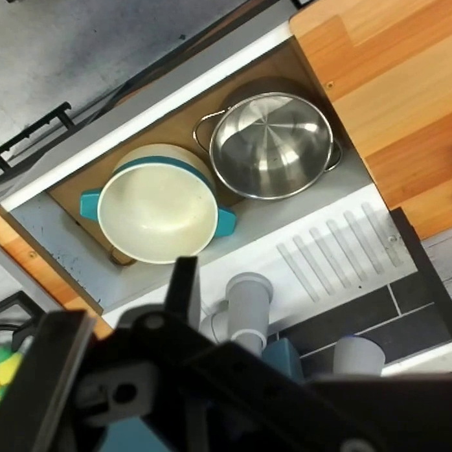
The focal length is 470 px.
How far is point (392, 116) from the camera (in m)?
0.407
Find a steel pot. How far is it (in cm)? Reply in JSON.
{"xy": [272, 146], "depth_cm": 49.1}
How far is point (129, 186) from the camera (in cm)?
53.0
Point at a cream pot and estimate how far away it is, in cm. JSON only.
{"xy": [157, 212], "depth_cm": 55.3}
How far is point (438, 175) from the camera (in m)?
0.432
